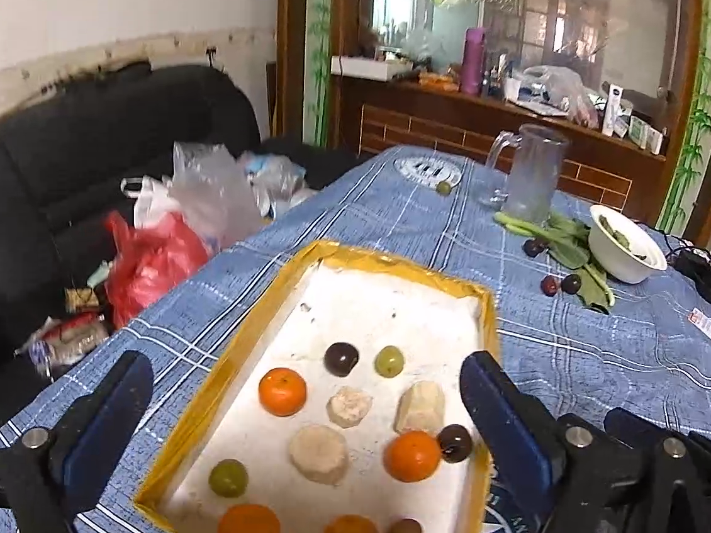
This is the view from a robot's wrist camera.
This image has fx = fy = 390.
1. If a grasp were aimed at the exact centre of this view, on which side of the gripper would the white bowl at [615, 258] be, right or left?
Right.
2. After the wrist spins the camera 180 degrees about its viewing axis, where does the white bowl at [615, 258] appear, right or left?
Left.
